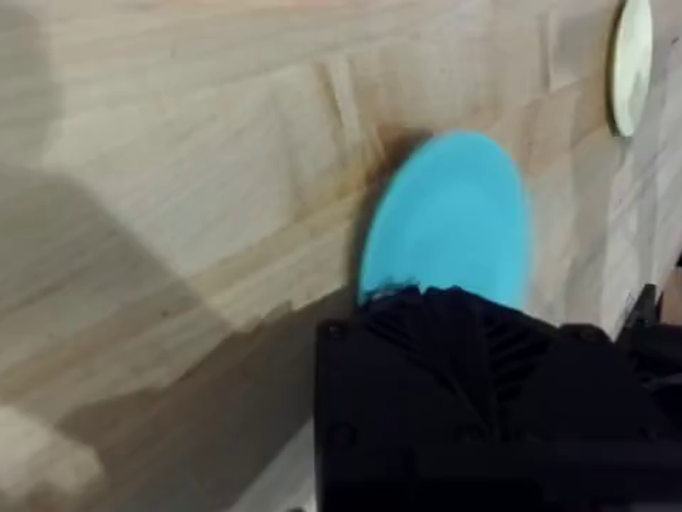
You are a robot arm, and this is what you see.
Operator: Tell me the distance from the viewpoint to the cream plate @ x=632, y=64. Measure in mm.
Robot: 461 mm.
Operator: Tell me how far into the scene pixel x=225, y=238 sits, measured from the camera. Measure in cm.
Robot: 14.4 cm.
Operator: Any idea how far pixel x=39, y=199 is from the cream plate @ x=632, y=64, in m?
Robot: 0.496 m.
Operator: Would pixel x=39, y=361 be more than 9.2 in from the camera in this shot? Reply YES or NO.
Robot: NO.
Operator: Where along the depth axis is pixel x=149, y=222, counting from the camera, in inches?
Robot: 4.9 in.
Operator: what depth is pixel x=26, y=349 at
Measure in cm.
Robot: 10.5 cm.
